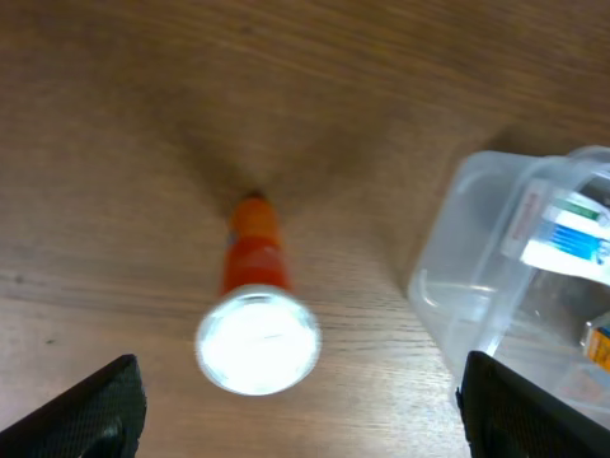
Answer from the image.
The distance from the camera to point column 308, row 144 is 243mm.
Comparing how far point column 36, row 204 and point column 502, row 360 are from the camera, the nearer is point column 36, row 204.
From the lens, point column 122, row 265 is about 249mm away.
The distance from the camera to point column 555, row 96 is 252mm.
The range from the camera to point column 510, row 54 is 241mm.
Point column 85, row 206 lies at roughly 237mm from the camera.
The distance separating point column 85, row 206 and point column 502, row 360 is roughly 304mm.
